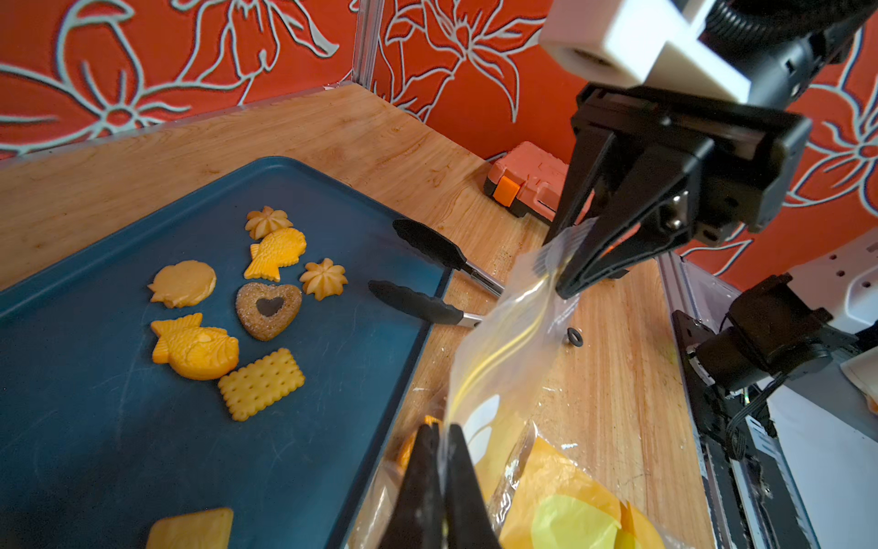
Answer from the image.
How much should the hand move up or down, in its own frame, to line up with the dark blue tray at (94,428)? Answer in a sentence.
The up/down move of the end effector in its own frame that lines it up with the dark blue tray at (94,428) is 7.5 centimetres down.
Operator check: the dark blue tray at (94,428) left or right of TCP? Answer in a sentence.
The dark blue tray at (94,428) lies to the gripper's left.
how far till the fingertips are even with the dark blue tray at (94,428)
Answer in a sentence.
The gripper's remaining advance to be level with the dark blue tray at (94,428) is 6.0 centimetres.
